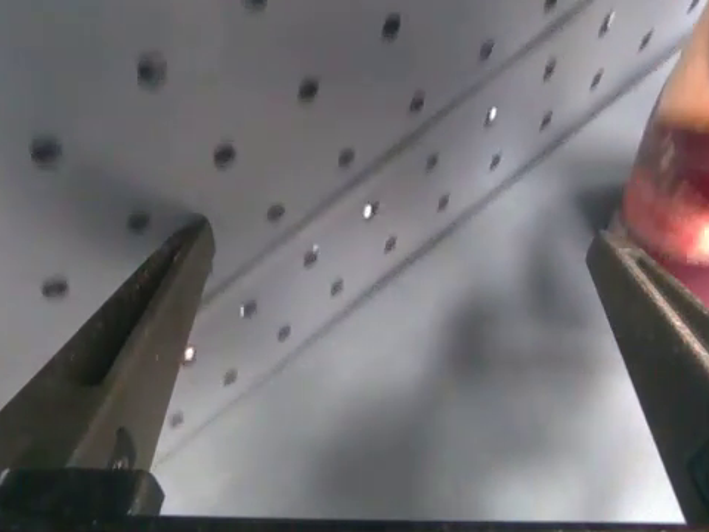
distance from camera to the surface at (370, 241): 6.4 inches
range the surface at (349, 31) to the surface at (451, 436): 4.9 inches
nearer of the surface at (175, 166) and the surface at (584, 61): the surface at (175, 166)
the surface at (705, 404)–the surface at (567, 127) distance: 5.1 inches
3D dist the surface at (370, 241) to the surface at (175, 166): 2.9 inches
distance camera to the surface at (705, 404): 3.2 inches
the surface at (567, 127) vs the surface at (451, 436) nearer: the surface at (451, 436)
